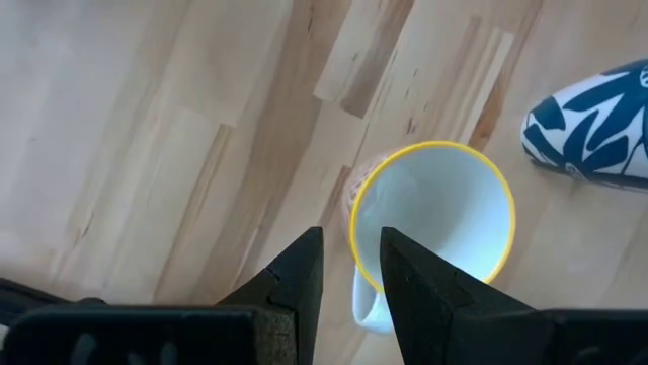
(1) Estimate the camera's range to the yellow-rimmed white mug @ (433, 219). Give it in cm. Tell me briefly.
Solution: 27 centimetres, roughly.
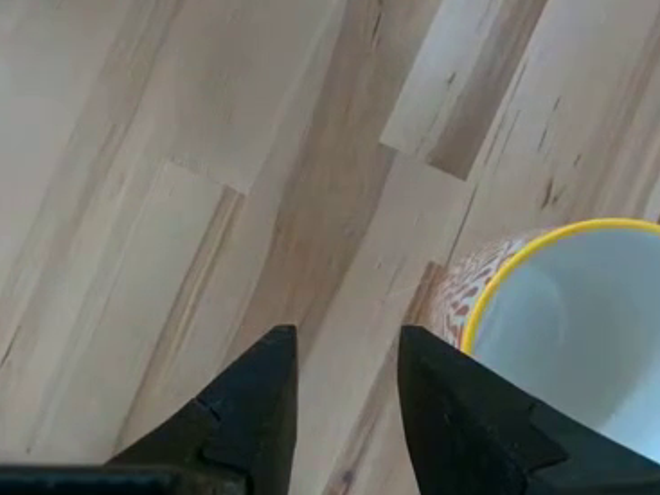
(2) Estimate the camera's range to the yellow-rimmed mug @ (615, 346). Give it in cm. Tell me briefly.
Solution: 27 centimetres, roughly.
